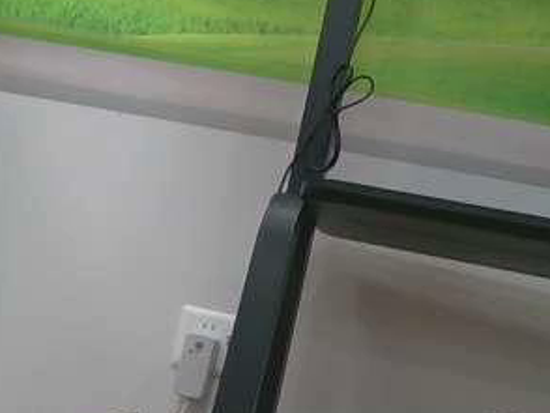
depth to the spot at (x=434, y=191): 98.7 centimeters
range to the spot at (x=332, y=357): 96.9 centimeters
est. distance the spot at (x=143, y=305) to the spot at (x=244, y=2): 45.2 centimeters
